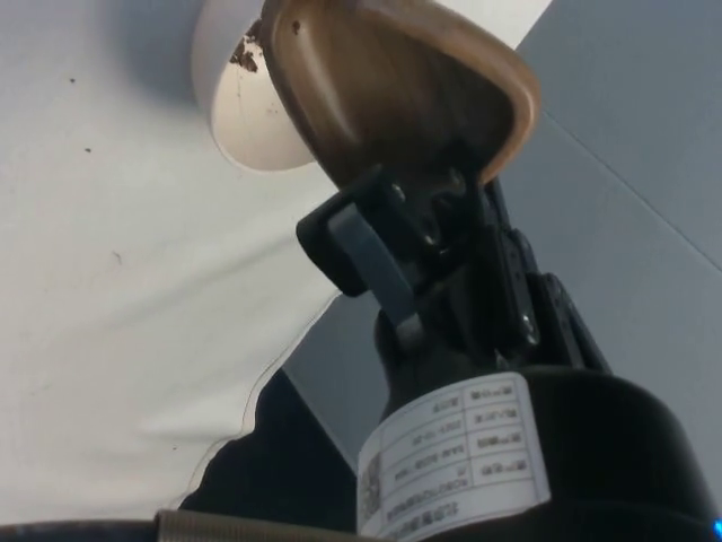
Input: How far is the bowl near (244,107) from where the picture was taken? Tell me briefly.
Output: 37.6 cm or so.
Input: How far is the point at (139,26) from where the picture was taken? Tell me briefly.
Output: 31.8 cm or so.
Input: How far is the point at (236,31) from where the picture was taken? Tell me briefly.
Output: 28.3 cm or so.
Input: How far is the point at (135,202) from where the picture was taken? Tell me briefly.
Output: 40.6 cm or so.
Input: How far is the point at (94,59) from where the picture was taken? Tell me briefly.
Output: 31.7 cm or so.
Input: How far is the point at (632,147) from where the picture was taken? Tell me briefly.
Output: 81.9 cm or so.
